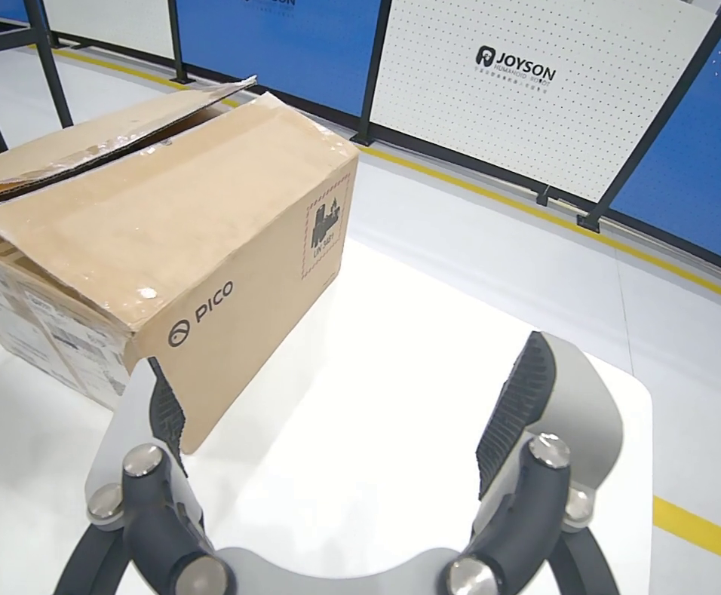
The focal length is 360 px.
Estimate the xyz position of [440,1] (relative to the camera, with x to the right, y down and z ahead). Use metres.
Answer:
(0.404, -1.512, 1.910)

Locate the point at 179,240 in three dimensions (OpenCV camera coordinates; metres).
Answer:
(-0.121, -0.035, 0.241)

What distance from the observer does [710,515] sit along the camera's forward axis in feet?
3.383

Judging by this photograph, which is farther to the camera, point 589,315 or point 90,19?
point 90,19

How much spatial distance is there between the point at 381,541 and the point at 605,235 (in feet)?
7.819

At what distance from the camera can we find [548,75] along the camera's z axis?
6.294 ft

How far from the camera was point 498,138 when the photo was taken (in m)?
2.194

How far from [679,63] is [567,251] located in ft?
3.274

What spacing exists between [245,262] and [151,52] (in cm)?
326.0

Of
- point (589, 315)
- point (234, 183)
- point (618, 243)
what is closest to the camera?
point (234, 183)

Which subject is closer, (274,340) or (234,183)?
(234,183)

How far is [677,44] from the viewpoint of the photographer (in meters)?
1.631

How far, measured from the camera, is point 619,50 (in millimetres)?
1738

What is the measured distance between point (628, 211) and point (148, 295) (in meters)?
2.585

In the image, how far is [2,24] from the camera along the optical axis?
2.556 metres

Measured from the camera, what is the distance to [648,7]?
1603 mm

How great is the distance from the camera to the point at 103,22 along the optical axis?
260.6 cm
